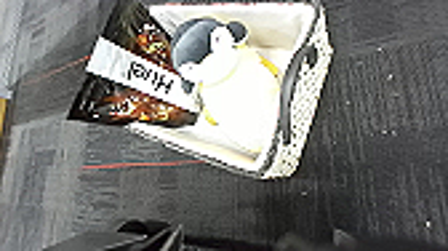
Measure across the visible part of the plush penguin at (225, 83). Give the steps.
Physical size ≈ 13.6 cm
Edge pixels: (203, 101), (260, 57)
Size in the image = √((260 - 203)² + (101 - 57)²) = 72 px
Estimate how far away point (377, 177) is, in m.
0.402
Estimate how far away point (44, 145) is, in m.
1.007
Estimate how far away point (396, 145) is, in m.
0.397
